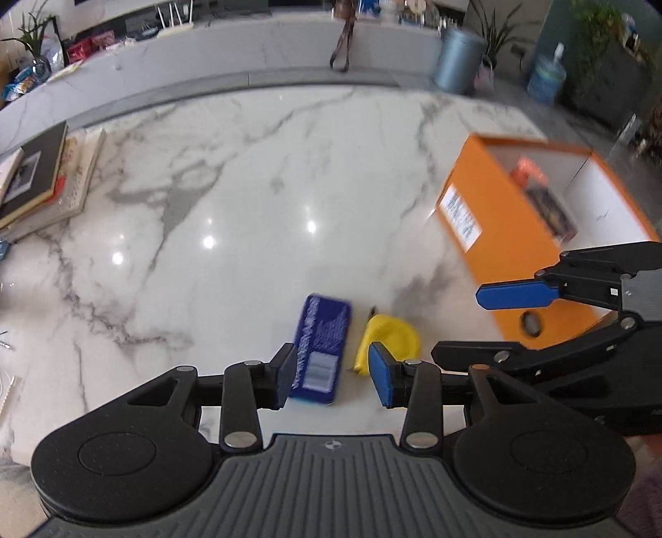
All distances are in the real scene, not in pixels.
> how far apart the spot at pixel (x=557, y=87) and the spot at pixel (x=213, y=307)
About 281 cm.
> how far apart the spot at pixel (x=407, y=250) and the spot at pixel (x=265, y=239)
About 15 cm.
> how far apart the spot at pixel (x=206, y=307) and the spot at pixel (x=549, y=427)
About 27 cm.
